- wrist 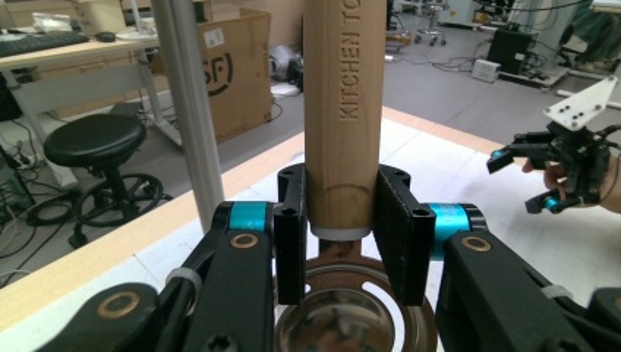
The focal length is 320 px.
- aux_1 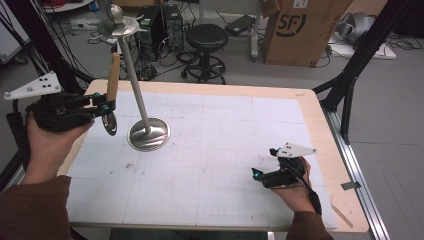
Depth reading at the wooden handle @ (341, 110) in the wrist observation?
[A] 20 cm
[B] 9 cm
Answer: B
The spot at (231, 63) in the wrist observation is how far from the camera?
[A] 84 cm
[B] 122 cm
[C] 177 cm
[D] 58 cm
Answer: C
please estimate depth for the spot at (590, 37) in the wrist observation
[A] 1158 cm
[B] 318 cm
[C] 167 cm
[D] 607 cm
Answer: B
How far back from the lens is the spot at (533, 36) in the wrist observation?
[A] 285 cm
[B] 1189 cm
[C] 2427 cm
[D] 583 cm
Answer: A
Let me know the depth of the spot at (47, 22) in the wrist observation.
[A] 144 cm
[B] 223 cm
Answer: A
